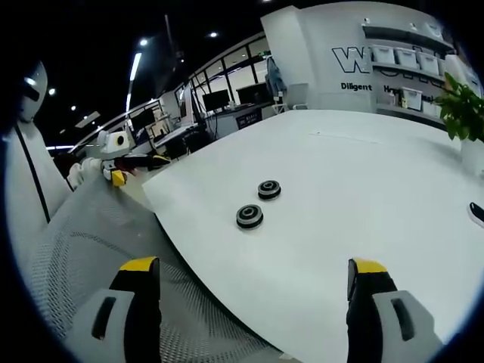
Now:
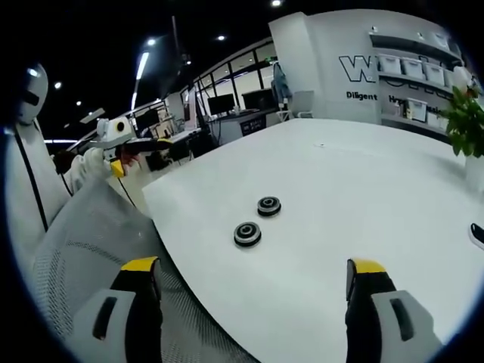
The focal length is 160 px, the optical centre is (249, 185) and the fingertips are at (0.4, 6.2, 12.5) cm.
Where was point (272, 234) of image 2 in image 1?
[273, 216]
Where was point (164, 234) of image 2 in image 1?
[167, 224]
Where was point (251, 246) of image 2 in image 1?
[253, 227]
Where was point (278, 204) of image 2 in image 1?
[278, 187]
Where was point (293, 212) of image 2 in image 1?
[292, 194]
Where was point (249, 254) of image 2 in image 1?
[252, 236]
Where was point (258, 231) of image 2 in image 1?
[259, 212]
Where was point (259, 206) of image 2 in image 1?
[259, 190]
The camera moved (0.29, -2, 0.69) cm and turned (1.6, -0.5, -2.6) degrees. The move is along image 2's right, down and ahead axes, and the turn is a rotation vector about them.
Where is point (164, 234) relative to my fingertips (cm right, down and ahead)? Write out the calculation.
Match in image 1: (167, 224)
Lens distortion: too large to triangulate
Estimated depth ≈ 29.6 cm
Right of the camera ≈ -18.2 cm
Down from the camera ≈ 10.3 cm
Offset = (right, down, depth) − fingertips = (-18.2, 10.3, 29.6) − (0.4, 6.2, 12.5) = (-18.6, 4.1, 17.1) cm
Between the fingers? no
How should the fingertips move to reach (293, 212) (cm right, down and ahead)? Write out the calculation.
Match in image 1: (292, 194)
Lens distortion: small
Without the rotation = (292, 194) rotated by (-1.6, 0.5, 2.6) degrees = (293, 200)
Disparity in y = 200 − 212 = -12 px
Pixels from centre = 200 − 185 = 15 px
Depth = (focal length × move down − pixels from centre × move ahead) ÷ disparity = (160 × (-2) − 15 × 0.69) ÷ (-12) = (-320 − 10.35) ÷ (-12) = -330.35 ÷ (-12) = 27.5 cm
Right of the camera = (x − centre x) × depth ÷ focal length = (293 − 249) × 27.5 ÷ 160 = 7.6 cm
Down from the camera = (y − centre y) × depth ÷ focal length = (212 − 185) × 27.5 ÷ 160 = 4.6 cm
Offset = (right, down, depth) − fingertips = (7.6, 4.6, 27.5) − (0.4, 6.2, 12.5) = (7.2, -1.6, 15.0) cm
Between the fingers? no
